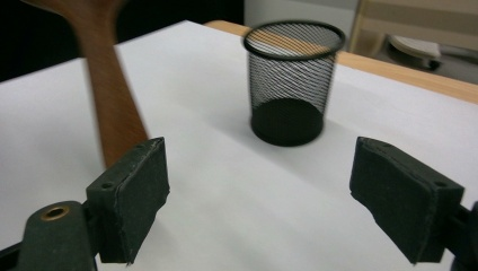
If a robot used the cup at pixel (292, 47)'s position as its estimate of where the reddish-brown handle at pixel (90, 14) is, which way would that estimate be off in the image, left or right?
Right
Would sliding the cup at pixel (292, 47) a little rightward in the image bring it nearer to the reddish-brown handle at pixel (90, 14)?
No
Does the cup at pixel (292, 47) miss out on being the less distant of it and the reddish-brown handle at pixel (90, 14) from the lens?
Yes
